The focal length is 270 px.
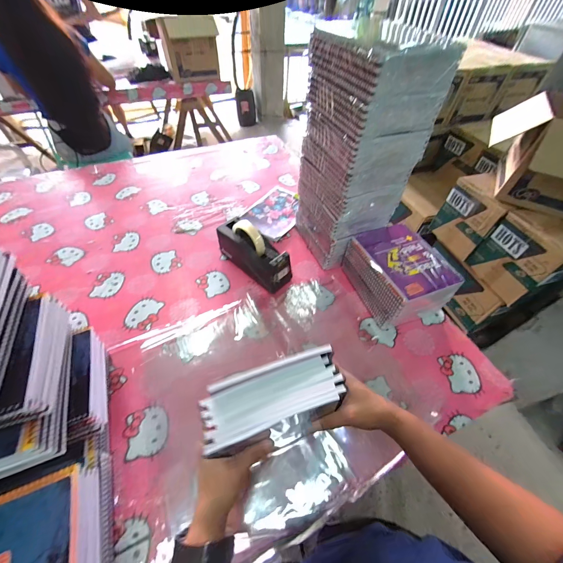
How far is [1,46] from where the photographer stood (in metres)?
1.097

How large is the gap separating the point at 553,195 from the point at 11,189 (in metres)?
1.888

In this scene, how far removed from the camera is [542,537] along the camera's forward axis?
0.263 meters

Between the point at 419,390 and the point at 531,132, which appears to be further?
the point at 531,132

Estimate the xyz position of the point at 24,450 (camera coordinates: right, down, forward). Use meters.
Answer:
(-0.293, 0.193, 0.303)

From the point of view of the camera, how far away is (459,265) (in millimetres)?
1301

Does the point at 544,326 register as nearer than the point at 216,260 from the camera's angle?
No

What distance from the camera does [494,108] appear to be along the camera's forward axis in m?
1.690

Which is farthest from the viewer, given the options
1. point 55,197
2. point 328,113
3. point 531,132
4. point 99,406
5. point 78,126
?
point 78,126

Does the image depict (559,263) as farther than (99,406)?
Yes

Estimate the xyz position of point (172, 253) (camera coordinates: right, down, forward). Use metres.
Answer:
(-0.298, -0.078, 0.728)

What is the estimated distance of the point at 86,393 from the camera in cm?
39.2

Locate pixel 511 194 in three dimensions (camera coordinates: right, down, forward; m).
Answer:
(0.901, -0.341, 1.039)

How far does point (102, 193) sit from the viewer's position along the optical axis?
89.8cm

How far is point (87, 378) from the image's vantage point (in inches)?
16.02

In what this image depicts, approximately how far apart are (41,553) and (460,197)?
62.10 inches

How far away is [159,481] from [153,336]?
0.868 ft

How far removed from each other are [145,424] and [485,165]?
198.0 centimetres

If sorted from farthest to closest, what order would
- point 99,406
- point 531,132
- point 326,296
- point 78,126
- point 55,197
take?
point 78,126 → point 531,132 → point 55,197 → point 326,296 → point 99,406

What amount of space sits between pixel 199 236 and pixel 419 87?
1.981ft

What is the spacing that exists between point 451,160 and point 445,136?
0.503ft

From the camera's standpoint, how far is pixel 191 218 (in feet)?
2.695

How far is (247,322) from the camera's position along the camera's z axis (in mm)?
595
